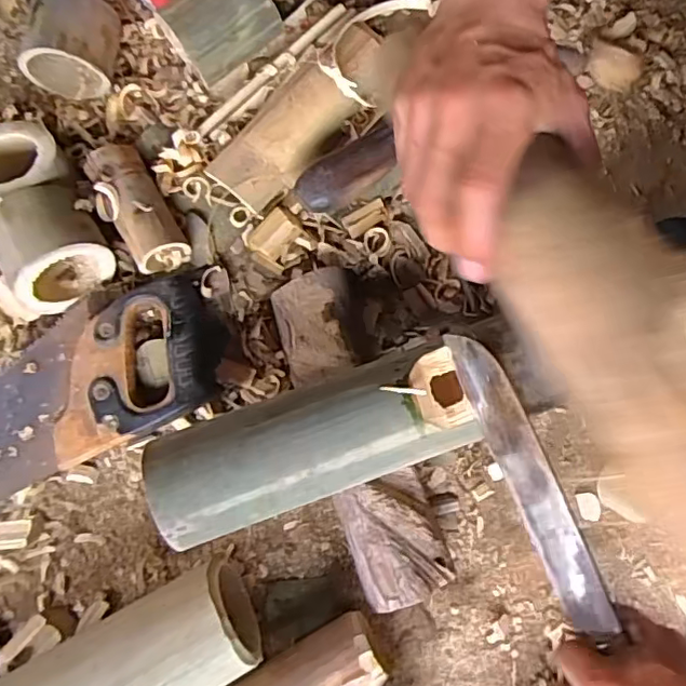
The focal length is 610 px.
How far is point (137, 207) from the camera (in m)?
0.506
